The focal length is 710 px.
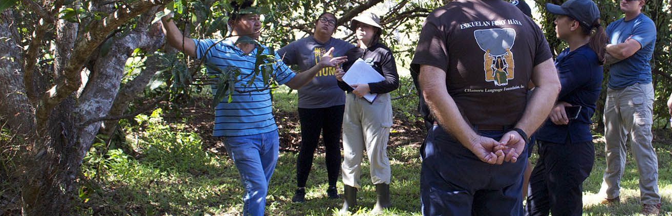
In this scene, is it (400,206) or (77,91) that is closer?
(77,91)

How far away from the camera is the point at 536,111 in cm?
298

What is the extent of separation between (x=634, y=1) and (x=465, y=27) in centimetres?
319

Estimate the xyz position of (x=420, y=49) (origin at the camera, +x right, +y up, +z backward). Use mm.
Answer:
(350, 239, -2892)

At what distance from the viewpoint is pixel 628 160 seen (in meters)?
8.06

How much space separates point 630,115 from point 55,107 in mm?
4198

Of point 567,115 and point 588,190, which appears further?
point 588,190

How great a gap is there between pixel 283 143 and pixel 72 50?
562 cm

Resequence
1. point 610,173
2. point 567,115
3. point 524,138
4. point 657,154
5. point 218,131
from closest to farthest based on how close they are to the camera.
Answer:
point 524,138 < point 567,115 < point 218,131 < point 610,173 < point 657,154

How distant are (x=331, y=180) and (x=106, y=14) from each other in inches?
139

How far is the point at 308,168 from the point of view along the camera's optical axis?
6267 mm

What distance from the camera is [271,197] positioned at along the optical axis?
6.38 metres

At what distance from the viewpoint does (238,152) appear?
4.38 m

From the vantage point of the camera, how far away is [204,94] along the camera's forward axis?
10.3m

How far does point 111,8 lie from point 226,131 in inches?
45.6

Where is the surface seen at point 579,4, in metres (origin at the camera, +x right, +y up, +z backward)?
(1.38, 0.59, -3.92)

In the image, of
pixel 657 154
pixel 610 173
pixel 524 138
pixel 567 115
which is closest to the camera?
pixel 524 138

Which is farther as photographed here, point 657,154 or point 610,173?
point 657,154

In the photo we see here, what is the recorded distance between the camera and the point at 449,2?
10.4 ft

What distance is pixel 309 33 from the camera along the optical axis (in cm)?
798

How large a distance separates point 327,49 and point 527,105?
3331 mm

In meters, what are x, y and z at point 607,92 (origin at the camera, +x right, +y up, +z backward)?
(2.26, 0.13, -5.74)

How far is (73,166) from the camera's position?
3.81 metres
